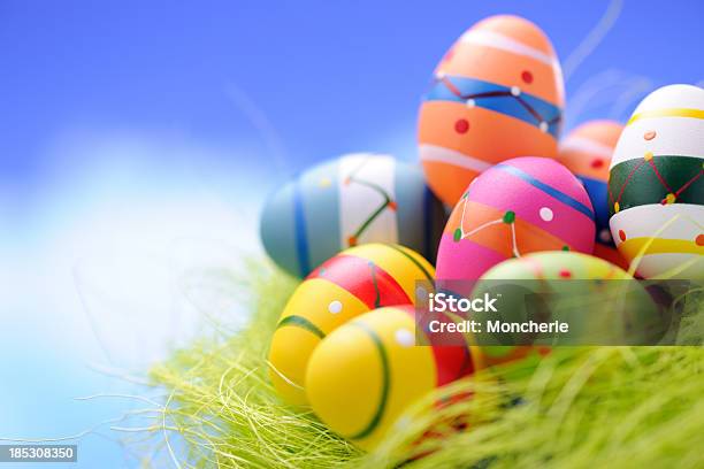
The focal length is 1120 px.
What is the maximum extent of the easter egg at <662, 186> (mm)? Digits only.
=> 52
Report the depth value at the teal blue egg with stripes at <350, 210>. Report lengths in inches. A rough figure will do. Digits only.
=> 15
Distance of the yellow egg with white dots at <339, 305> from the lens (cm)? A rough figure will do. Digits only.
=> 32
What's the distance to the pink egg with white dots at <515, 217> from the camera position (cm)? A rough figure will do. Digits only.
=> 31
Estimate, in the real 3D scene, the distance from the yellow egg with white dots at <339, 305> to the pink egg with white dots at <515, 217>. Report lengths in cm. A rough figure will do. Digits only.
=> 6
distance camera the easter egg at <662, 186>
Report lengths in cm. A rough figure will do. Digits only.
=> 31
